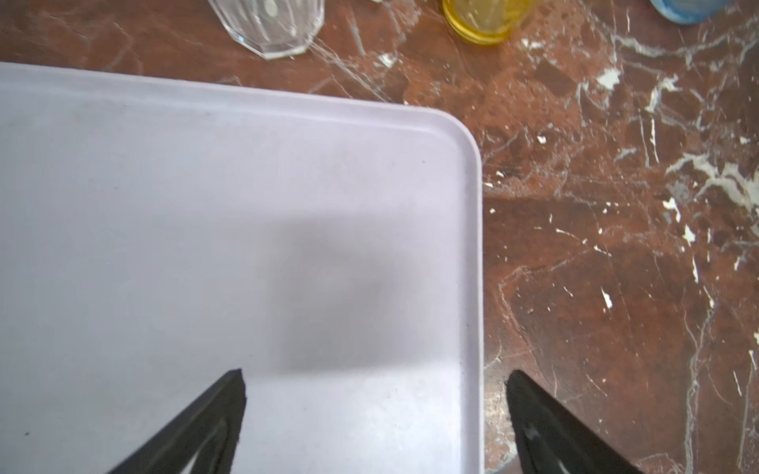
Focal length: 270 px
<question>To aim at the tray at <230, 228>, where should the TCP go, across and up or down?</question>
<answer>Left by 8.9 cm, up by 1.8 cm</answer>
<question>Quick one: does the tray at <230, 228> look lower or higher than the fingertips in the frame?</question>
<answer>Higher</answer>
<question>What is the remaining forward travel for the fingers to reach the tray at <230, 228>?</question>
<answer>About 8.9 cm</answer>
